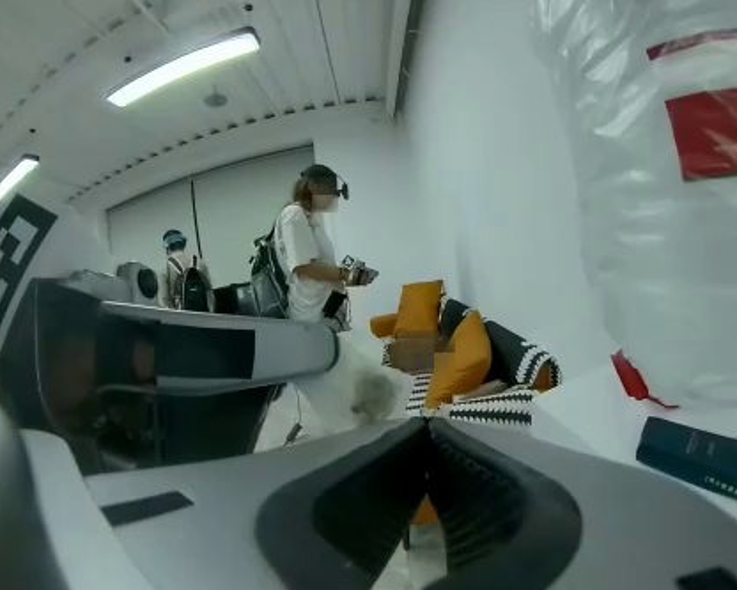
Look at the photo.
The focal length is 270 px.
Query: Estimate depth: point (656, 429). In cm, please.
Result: It's roughly 12.5 cm from the lens.
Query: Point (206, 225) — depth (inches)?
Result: About 128.4 in.
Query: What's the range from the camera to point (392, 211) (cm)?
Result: Around 282.7 cm.
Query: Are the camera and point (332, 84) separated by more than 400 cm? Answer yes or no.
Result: no
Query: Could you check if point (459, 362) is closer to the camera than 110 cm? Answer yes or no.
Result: yes
